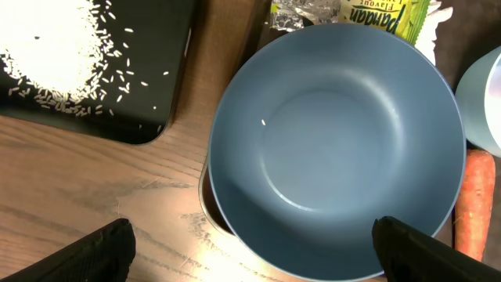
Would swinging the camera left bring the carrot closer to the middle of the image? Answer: no
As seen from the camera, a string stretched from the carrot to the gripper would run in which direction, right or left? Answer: left
